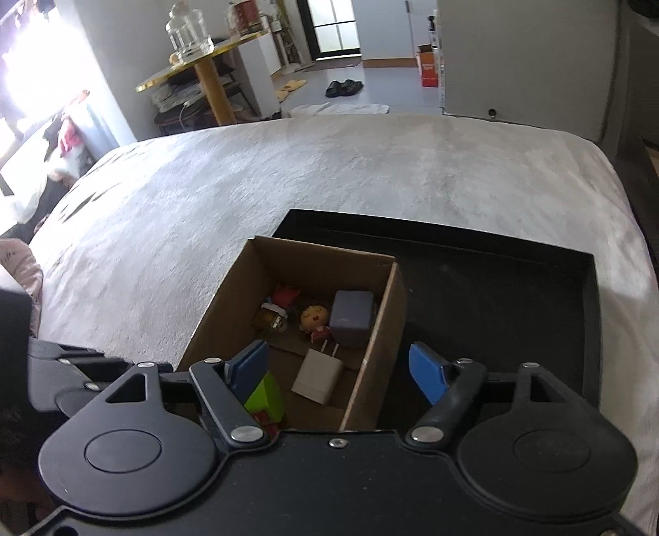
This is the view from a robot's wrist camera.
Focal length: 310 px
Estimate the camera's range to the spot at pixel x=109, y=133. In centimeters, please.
Depth: 142.9 centimeters.

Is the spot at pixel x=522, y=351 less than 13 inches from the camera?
Yes.

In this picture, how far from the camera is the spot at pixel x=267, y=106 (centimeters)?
The depth is 169.4 centimeters.

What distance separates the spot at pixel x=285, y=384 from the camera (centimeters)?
Around 28.1 centimeters.

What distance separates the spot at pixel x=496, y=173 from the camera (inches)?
The spot at pixel x=496, y=173 sits about 17.1 inches away.

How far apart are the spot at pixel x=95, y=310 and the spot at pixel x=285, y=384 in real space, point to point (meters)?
Somewhere around 0.418 meters.

